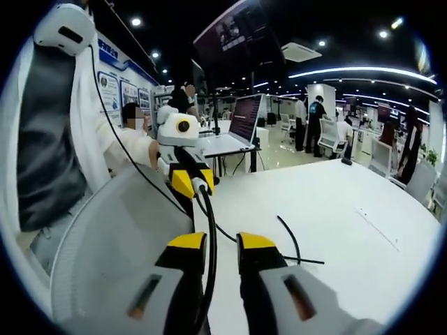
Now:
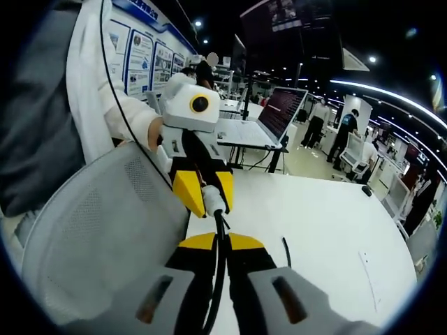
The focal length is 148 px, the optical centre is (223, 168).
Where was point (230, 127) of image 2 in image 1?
[207, 143]
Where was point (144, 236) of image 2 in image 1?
[160, 240]
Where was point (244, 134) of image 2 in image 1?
[220, 145]
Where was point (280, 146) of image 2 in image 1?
[253, 146]
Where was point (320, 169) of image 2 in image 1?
[301, 161]
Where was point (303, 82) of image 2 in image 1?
[264, 86]
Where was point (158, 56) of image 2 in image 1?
[125, 94]
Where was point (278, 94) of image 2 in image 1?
[240, 104]
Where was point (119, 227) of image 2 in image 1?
[138, 233]
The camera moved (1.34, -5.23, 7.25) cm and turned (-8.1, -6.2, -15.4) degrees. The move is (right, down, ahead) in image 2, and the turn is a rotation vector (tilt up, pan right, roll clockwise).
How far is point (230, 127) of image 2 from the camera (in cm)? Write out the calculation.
Match in image 1: (207, 143)
Lens distortion: small
Corrected for the turn = (207, 143) rotated by (8.1, 6.2, 15.4) degrees = (233, 120)
Disparity in y = 120 - 127 = -7 px, too small to triangulate
Depth: about 66.0 cm
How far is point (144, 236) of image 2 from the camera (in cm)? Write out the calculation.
Match in image 1: (160, 240)
Lens distortion: too large to triangulate
Depth: about 23.1 cm
